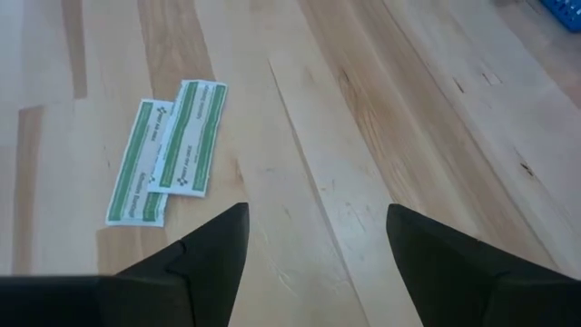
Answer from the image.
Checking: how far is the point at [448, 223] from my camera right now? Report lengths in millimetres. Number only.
185
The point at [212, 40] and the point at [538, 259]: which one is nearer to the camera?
point at [538, 259]
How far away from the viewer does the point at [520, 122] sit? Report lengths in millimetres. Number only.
220
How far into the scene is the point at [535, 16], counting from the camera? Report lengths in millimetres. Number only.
270
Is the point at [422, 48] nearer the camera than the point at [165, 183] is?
No
